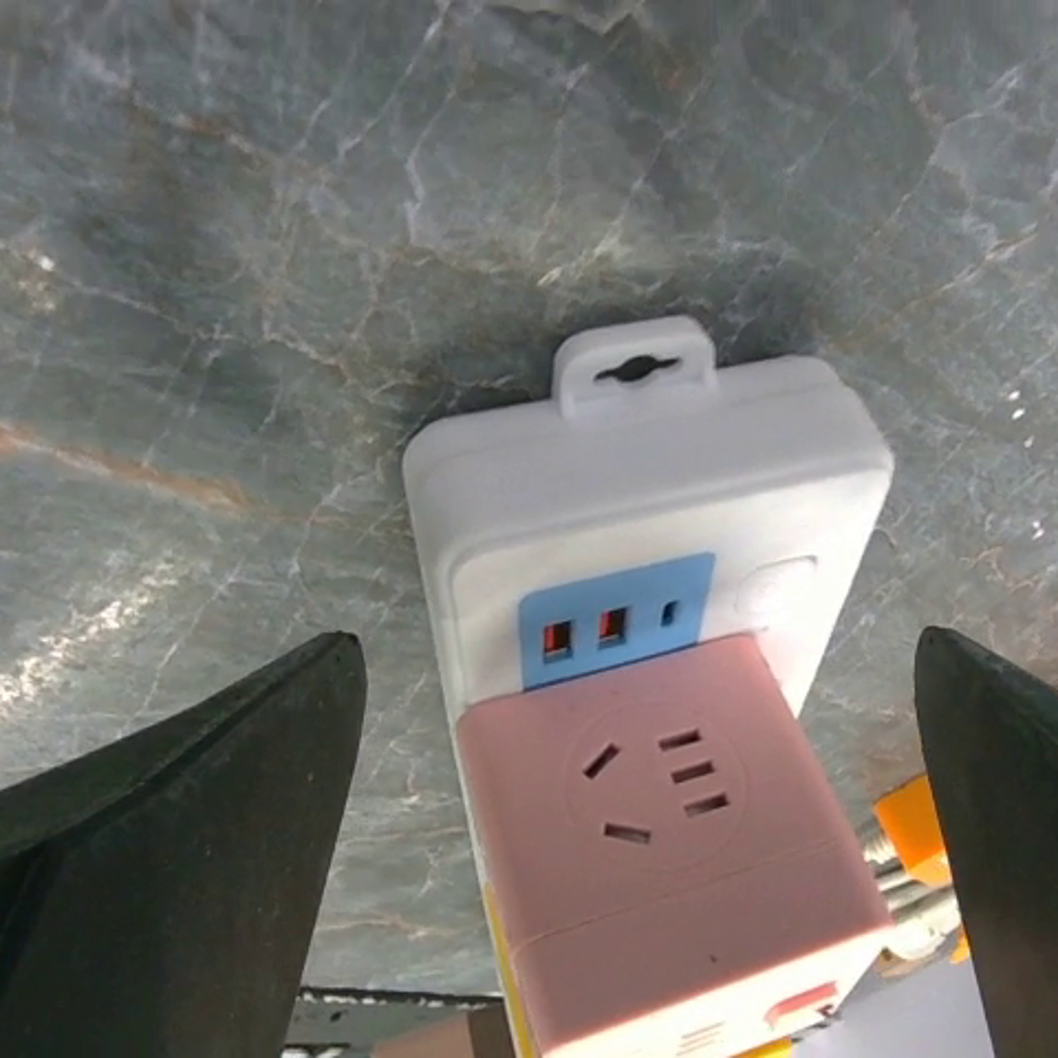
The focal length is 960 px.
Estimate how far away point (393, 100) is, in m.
0.116
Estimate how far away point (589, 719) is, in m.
0.168
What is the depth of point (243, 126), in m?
0.112
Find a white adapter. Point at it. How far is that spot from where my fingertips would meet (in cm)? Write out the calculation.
Where the fingertips would meet: at (635, 652), depth ≈ 14.9 cm
White adapter: at (649, 508), depth ≈ 14.6 cm
Ahead = object depth - fingertip depth = 14.6 - 14.9 = -0.3 cm
Right of the fingertips ≈ 0.2 cm
Down from the fingertips ≈ -2.2 cm
Total distance = sqrt(ahead^2 + right^2 + down^2) = sqrt((-0.3)^2 + 0.2^2 + (-2.2)^2) = 2.2 cm
